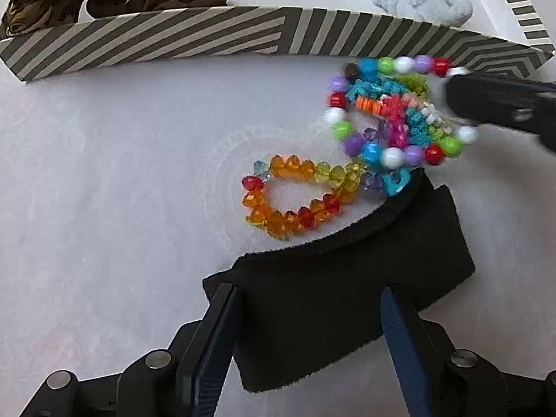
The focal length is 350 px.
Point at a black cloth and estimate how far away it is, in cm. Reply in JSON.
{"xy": [311, 298], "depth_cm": 12.2}
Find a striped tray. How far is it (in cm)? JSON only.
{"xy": [232, 29], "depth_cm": 14.0}
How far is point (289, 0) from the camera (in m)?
0.180
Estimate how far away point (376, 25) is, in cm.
15.0
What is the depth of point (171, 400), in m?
0.066
